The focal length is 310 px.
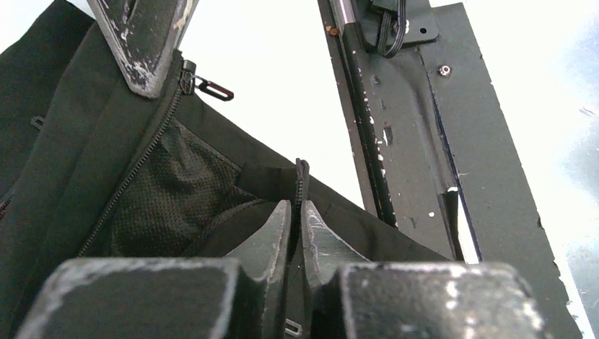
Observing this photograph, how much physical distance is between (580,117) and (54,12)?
467mm

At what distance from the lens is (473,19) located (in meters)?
0.296

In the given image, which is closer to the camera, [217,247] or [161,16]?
[161,16]

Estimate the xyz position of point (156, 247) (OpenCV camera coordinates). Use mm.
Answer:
(-105, 57, 227)

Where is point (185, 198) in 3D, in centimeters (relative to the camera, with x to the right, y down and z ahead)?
(-8.8, 2.3, 24.0)

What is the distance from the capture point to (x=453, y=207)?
252 mm

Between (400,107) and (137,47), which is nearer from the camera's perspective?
(137,47)

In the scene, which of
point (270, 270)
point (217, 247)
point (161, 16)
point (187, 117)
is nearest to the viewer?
point (270, 270)

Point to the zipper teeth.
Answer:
(301,181)

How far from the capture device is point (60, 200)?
6.13 inches

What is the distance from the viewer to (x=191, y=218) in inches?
9.29

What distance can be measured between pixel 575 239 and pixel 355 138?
0.641ft

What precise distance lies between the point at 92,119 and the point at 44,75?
0.152 m

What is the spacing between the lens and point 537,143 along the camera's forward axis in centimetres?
26.8

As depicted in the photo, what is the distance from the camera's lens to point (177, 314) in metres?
0.031

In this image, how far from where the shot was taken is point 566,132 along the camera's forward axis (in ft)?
0.891

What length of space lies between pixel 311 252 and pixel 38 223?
0.500 feet

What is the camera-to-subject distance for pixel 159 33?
0.500 feet
